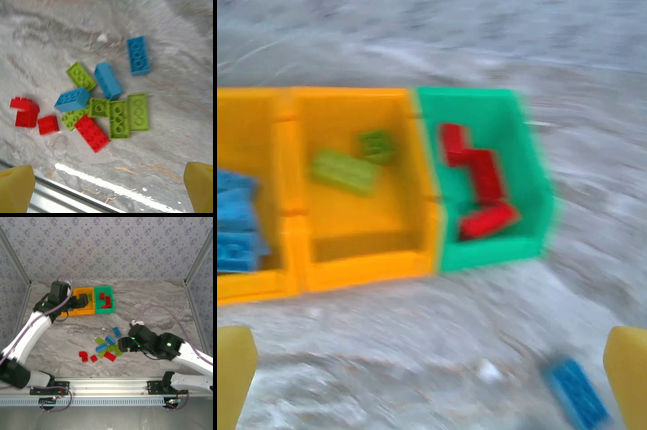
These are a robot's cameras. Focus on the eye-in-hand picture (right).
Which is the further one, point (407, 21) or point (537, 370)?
point (407, 21)

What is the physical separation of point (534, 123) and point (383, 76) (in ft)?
0.71

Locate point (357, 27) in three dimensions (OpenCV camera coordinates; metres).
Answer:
(-0.099, -0.249, 0.461)

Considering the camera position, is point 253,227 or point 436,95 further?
point 436,95

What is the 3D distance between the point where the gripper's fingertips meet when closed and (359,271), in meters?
0.23

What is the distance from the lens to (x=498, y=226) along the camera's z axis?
38.0 cm

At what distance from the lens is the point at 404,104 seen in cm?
34.4

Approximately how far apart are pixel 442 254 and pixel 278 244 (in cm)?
15.6

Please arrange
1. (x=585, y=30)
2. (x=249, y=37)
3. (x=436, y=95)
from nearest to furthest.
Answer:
1. (x=436, y=95)
2. (x=249, y=37)
3. (x=585, y=30)

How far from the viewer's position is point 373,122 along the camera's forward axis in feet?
1.22

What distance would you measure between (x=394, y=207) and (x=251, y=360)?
292mm

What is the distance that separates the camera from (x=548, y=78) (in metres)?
0.53

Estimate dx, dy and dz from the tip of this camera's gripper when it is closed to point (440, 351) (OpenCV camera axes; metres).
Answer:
(0.009, 0.098, 0.249)

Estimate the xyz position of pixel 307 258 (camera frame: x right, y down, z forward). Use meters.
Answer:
(-0.102, 0.035, 0.283)

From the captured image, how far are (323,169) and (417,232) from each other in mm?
117

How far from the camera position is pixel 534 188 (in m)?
0.36

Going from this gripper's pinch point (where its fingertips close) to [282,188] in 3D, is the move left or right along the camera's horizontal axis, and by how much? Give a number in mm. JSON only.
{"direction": "left", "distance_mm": 120}

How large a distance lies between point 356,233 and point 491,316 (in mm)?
165

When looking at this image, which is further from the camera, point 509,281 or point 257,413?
point 509,281

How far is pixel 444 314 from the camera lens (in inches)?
14.04

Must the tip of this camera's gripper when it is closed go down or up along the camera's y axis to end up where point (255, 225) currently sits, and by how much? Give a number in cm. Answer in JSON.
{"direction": "up", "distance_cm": 2.6}

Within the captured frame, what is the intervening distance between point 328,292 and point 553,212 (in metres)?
0.23

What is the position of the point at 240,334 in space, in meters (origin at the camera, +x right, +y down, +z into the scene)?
(-0.048, 0.030, 0.087)

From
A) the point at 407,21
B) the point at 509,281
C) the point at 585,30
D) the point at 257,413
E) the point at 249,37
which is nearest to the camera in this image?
the point at 257,413

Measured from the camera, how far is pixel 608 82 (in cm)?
56.9

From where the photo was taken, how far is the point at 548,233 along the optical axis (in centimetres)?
36.3

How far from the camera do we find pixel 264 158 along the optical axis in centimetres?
36.0
